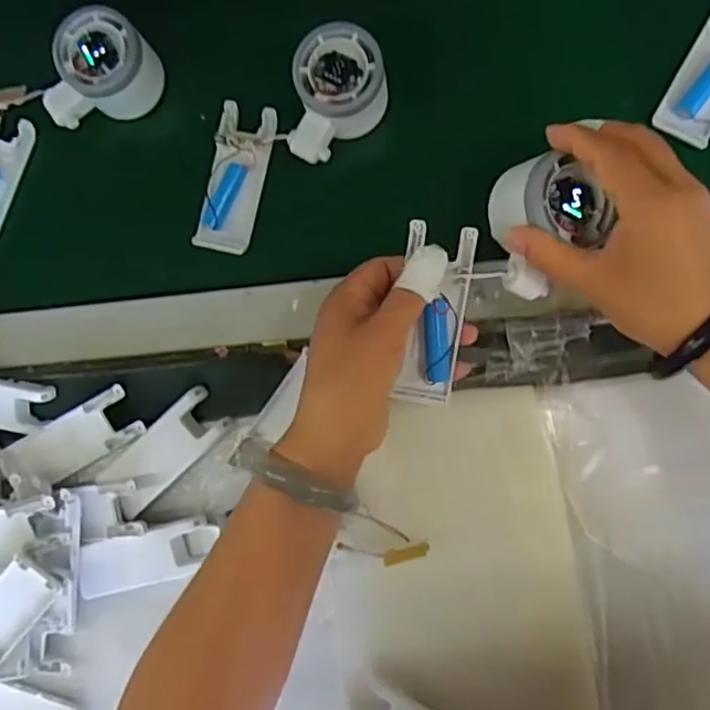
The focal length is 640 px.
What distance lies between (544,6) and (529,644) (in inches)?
19.34

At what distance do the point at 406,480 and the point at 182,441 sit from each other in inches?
6.30

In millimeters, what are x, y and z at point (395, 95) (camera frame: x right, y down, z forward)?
(35, -224, 559)

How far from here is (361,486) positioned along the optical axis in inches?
17.97

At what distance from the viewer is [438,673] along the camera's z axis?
45.0cm

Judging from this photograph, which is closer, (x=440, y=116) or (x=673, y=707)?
(x=673, y=707)

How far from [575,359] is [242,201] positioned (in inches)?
10.18

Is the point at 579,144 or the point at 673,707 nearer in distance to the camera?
the point at 579,144

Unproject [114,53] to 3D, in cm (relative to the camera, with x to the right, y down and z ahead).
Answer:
(-16.3, -20.4, 44.0)

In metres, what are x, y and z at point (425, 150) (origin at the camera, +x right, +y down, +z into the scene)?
(0.062, -0.179, 0.566)

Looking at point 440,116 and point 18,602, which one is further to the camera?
point 440,116

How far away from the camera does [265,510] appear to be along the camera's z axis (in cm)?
32.1

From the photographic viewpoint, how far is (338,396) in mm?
341

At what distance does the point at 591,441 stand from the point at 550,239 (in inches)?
6.40

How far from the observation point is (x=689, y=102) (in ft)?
1.419

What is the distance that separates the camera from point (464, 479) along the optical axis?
453 mm

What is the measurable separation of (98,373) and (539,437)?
0.309 metres

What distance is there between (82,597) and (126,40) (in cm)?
39.1

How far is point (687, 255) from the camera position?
0.301 meters

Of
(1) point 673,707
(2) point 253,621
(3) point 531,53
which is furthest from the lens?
(3) point 531,53

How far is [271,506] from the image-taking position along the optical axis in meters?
0.323

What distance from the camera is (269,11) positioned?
0.533 metres

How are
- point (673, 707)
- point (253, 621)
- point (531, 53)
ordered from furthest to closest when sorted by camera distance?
1. point (531, 53)
2. point (673, 707)
3. point (253, 621)
